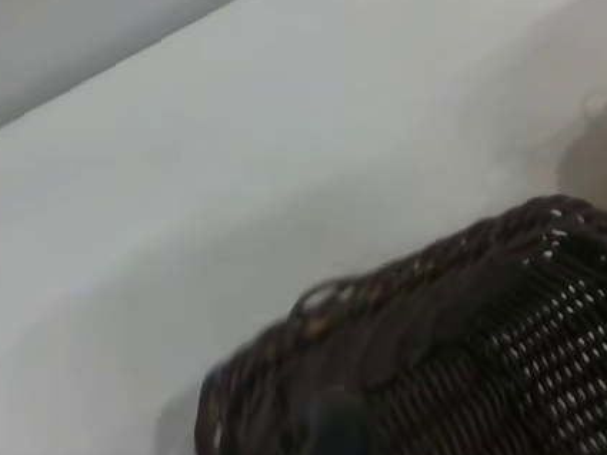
Q: depth from camera for the black basket seen at <510, 371>
A: 42.0 centimeters.
Q: What's the depth to the spot at <77, 237>?
A: 43.1 centimeters.
Q: distance from the spot at <230, 47> to the black basket seen at <510, 371>?
A: 22.7 centimeters.
Q: Of the spot at <23, 328> and the spot at <230, 47>, which lies nearer to the camera?
A: The spot at <23, 328>.
Q: Work out whether the spot at <580, 273> or the spot at <554, 117> is the more distant one.
A: The spot at <554, 117>.
